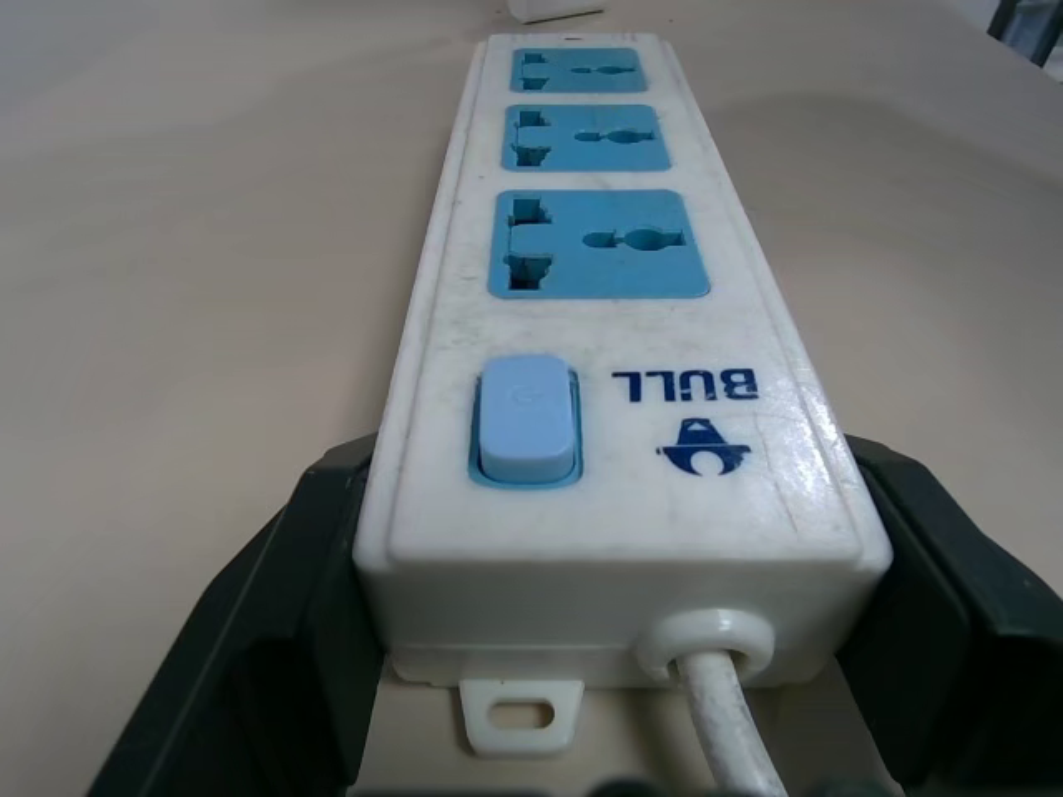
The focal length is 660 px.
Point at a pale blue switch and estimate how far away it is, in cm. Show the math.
Pixel: (525, 389)
Edge pixels: (479, 420), (573, 420)
Size in the image = 573 − 479 = 94 px
Actual size ≈ 1.1 cm
Distance from the camera = focal length × actual size / size in the image = 660 × 1.1 / 94 = 7.7 cm
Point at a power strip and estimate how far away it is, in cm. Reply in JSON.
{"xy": [618, 490], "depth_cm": 7.1}
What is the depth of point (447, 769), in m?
0.085
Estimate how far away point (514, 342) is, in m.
0.087
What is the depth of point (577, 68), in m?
0.167
